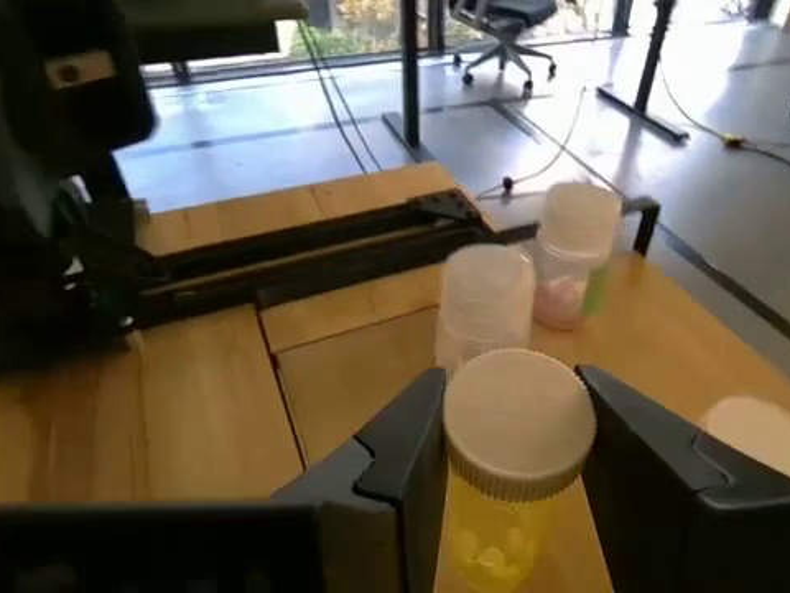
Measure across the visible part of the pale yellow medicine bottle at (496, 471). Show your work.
Physical size ≈ 2.1 cm
Edges: (450, 471), (578, 471)
Size in pixels = 578 − 450 = 128 px
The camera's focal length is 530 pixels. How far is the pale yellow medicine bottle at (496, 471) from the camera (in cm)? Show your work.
Depth = focal length × physical size / size in pixels = 530 × 2.1 / 128 = 8.7 cm
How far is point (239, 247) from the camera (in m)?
0.50
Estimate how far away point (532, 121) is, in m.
2.96
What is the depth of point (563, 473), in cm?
8.1
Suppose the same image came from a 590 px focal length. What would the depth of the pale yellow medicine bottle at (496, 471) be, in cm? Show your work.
Depth = focal length × physical size / size in pixels = 590 × 2.1 / 128 = 9.7 cm
